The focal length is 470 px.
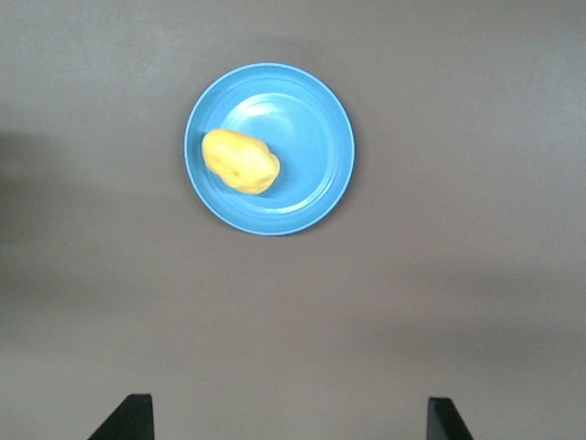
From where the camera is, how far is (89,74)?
57.5 centimetres

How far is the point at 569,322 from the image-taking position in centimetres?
58.6

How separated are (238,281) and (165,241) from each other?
104 millimetres

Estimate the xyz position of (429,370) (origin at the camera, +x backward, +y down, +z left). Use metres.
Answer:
(-0.609, 0.203, -0.185)

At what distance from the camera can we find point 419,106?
55.5cm

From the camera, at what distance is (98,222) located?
0.605 meters

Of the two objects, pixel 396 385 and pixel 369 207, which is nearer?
pixel 369 207

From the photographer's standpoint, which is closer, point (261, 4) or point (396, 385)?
point (261, 4)

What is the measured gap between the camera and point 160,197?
594 millimetres

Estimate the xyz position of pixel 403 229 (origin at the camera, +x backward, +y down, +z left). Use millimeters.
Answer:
(-580, 12, -139)

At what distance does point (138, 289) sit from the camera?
2.024ft

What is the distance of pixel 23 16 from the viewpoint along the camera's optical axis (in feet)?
1.867

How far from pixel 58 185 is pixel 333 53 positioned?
1.228 ft

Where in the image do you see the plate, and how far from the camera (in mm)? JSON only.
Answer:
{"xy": [316, 182], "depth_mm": 568}

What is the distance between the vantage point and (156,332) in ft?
2.051

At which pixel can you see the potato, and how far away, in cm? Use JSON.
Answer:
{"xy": [241, 162], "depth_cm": 51.9}

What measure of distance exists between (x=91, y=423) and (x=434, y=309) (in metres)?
0.499

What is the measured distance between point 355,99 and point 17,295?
503mm
